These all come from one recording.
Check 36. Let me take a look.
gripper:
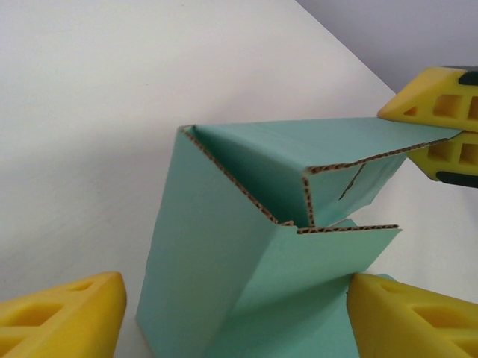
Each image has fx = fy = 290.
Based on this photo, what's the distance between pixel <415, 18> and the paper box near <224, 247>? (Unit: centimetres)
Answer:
Approximately 68 cm.
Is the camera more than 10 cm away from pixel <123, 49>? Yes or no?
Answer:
Yes
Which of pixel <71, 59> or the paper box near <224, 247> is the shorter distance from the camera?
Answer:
The paper box near <224, 247> is the nearer one.
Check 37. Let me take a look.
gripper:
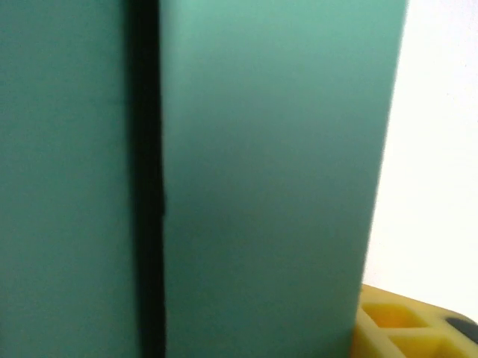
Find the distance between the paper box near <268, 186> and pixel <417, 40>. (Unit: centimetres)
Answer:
Just about 20 cm.
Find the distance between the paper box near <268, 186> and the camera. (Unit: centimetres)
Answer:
Its depth is about 5 cm.
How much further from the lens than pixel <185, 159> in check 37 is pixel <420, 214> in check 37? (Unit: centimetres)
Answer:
The gap is 12 cm.
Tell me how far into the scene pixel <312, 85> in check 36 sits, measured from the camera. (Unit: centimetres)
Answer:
Looks like 39 cm.
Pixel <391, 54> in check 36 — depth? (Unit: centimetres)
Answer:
Approximately 60 cm.
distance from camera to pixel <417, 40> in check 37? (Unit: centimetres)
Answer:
I'd say 19 cm.
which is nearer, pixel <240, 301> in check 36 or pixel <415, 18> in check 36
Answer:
Pretty sure it's pixel <240, 301> in check 36.
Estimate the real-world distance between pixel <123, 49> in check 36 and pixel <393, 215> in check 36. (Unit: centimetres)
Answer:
~31 cm
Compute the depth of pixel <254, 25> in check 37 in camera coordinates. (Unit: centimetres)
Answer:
It's roughly 4 cm from the lens.
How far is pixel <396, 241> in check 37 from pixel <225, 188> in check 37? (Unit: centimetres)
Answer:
Close to 16 cm.
